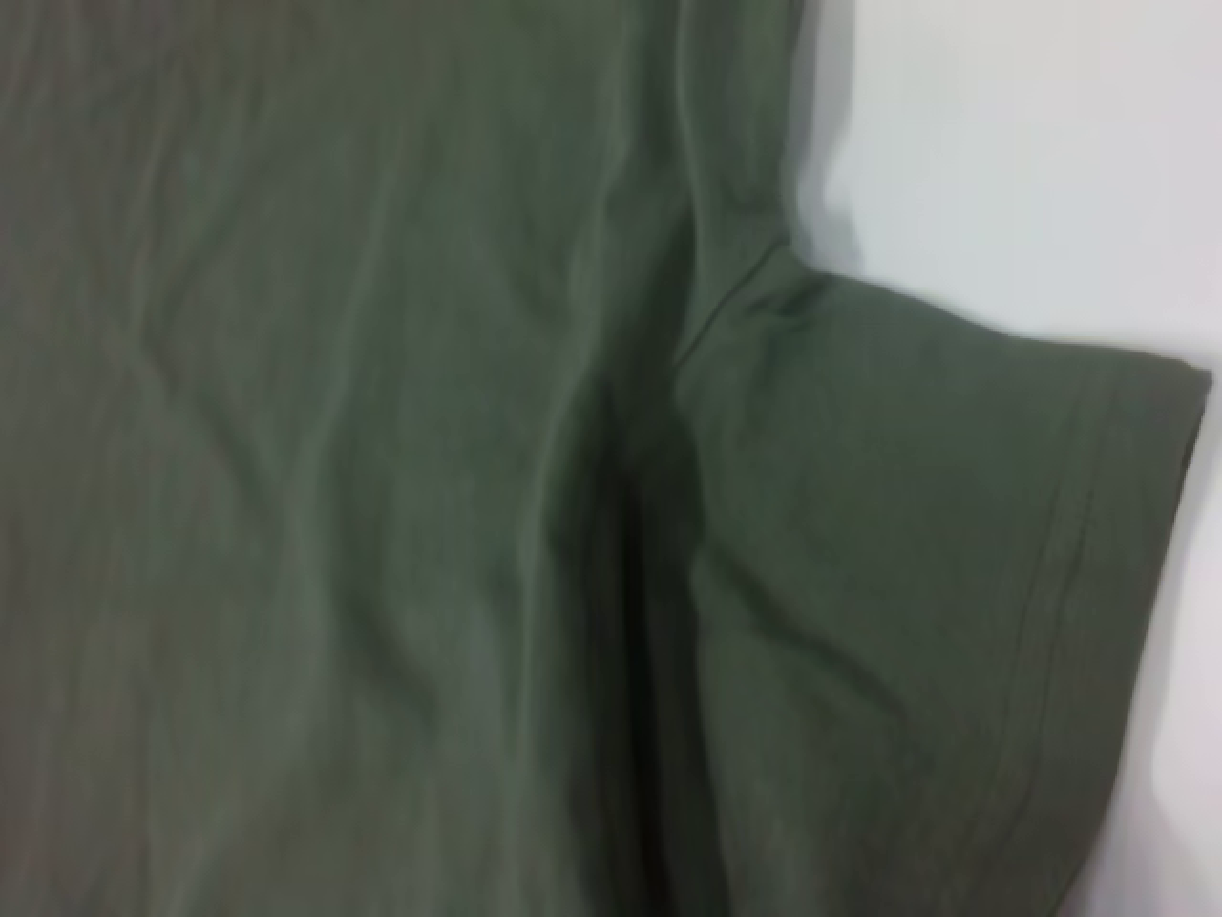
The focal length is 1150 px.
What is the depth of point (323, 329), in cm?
34.6
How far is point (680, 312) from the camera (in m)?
0.271
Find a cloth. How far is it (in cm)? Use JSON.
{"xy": [499, 543], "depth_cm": 28.3}
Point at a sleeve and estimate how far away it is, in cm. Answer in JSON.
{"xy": [913, 505], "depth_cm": 23.1}
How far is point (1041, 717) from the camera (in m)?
0.208
